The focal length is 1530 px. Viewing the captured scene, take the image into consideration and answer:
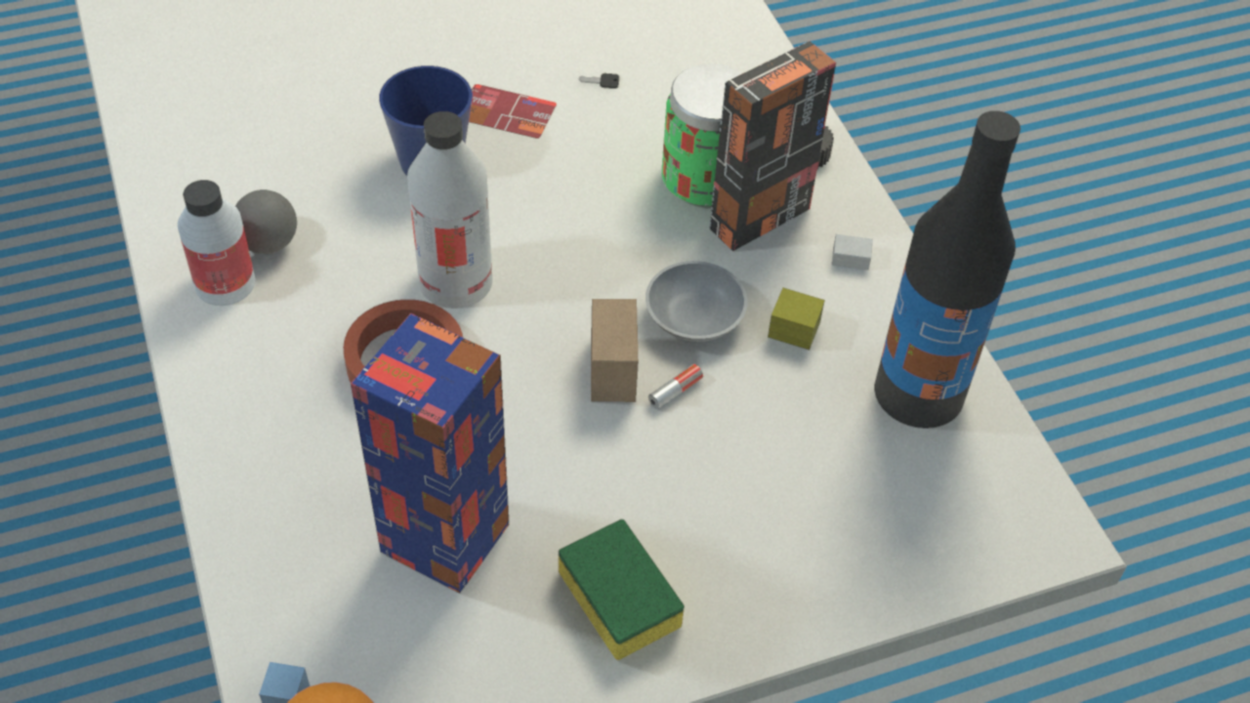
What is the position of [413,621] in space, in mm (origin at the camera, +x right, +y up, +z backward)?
(-157, -200, -1133)

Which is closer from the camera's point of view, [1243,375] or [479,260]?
[479,260]

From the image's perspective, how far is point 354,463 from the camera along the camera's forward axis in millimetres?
1220

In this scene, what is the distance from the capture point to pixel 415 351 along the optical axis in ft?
3.353

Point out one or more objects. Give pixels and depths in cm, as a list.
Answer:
- battery (675,386): 126.2 cm
- bowl (696,301): 133.3 cm

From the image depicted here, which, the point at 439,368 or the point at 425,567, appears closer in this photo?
the point at 439,368

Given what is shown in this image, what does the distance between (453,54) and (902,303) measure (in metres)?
0.586

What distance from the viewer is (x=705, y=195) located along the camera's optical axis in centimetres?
139.4

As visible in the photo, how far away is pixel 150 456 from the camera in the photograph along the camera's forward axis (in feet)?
7.372

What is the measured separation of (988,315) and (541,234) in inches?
16.63

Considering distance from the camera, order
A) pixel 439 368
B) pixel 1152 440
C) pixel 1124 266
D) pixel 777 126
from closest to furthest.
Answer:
pixel 439 368
pixel 777 126
pixel 1152 440
pixel 1124 266

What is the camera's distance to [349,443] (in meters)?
1.232

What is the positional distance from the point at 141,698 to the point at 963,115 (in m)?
1.707

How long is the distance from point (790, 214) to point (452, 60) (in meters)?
0.387

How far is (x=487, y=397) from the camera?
3.393 ft

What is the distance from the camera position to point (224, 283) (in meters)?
1.298

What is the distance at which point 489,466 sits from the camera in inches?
43.02

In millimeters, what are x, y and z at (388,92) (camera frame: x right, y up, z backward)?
(-215, 235, -1387)
